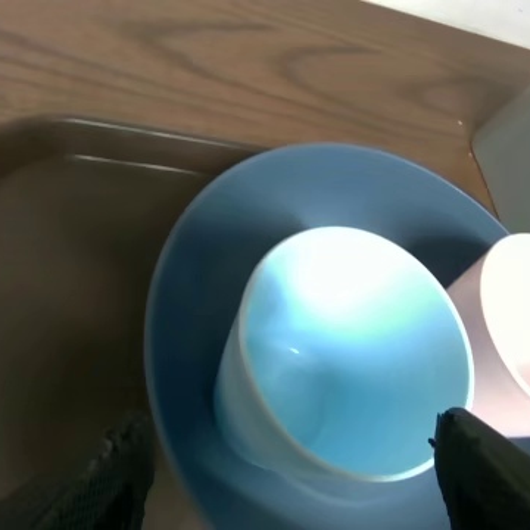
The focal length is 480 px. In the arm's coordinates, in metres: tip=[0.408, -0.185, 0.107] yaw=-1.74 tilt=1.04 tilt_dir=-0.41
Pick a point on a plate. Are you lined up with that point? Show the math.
Plate: at (314, 184)
Spot straight below the gripper: (201, 477)
Gap right in the image ≈ 0.042 m
Gap up in the image ≈ 0.135 m
Image right, in the arm's axes = (cos(yaw), sin(yaw)) = (cos(-1.74), sin(-1.74)) = (-0.168, -0.986)
Image up, in the arm's axes = (-sin(yaw), cos(yaw)) = (0.986, -0.168)
Move = gap right × image right + gap up × image up = 0.042 × (-0.168, -0.986) + 0.135 × (0.986, -0.168) = (0.126, -0.064) m
Goal = tip + move = (0.408, -0.185) + (0.126, -0.064) = (0.534, -0.249) m
Length of the move = √(0.126² + (-0.064)²) = 0.141 m
Lined up (within 0.02 m)? 0.141 ≥ 0.02, so no
